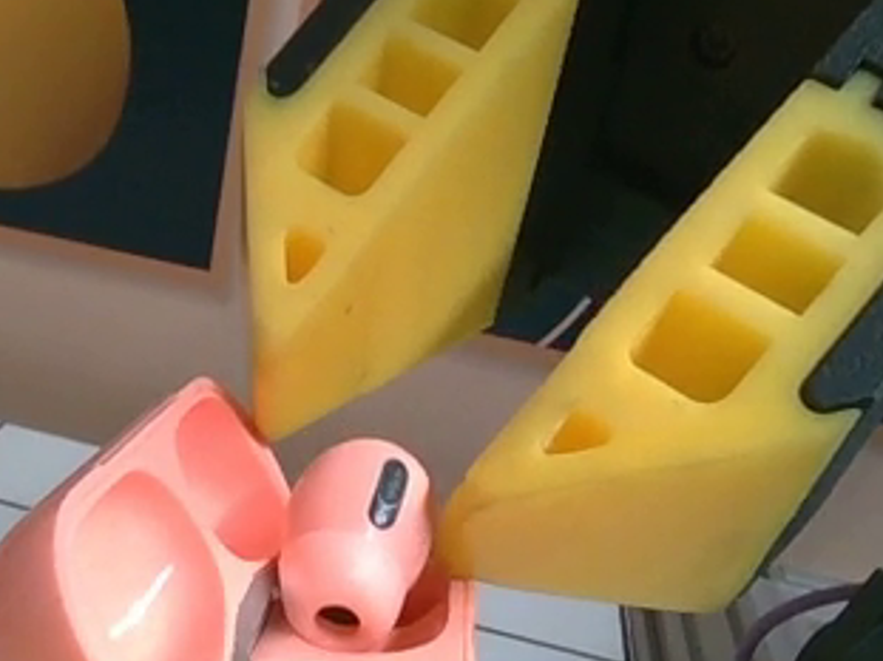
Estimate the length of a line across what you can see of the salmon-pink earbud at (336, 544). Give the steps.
Real size ≈ 1.5 cm
Endpoints: (282, 544), (430, 544)
Size in the image = 430 − 282 = 148 px
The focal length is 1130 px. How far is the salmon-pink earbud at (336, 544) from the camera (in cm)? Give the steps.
Depth = focal length × real size ÷ size in the image = 1130 × 1.5 ÷ 148 = 11.5 cm
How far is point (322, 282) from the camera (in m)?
0.121
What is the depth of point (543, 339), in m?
0.707
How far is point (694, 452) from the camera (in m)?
0.105
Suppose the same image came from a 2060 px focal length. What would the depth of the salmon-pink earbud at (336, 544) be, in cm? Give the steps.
Depth = focal length × real size ÷ size in the image = 2060 × 1.5 ÷ 148 = 20.9 cm
